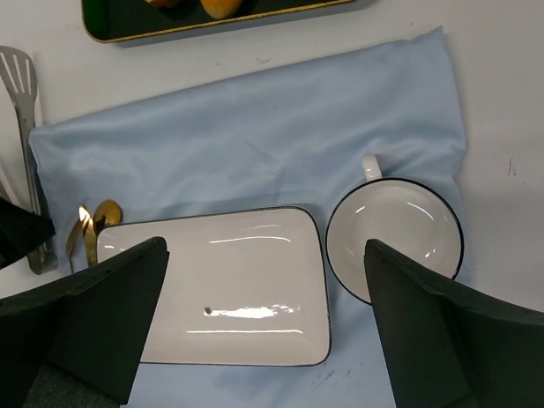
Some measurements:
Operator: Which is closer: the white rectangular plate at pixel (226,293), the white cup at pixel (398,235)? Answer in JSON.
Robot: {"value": "white cup"}
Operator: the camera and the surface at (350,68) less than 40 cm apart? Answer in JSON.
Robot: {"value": true}
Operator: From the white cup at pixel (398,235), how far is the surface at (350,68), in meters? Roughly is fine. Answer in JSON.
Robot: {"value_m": 0.16}
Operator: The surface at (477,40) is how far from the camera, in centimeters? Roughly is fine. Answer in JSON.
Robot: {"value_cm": 29}
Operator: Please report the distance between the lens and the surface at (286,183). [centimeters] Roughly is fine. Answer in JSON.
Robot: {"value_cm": 34}
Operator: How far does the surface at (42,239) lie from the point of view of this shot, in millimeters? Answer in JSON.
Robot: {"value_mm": 395}
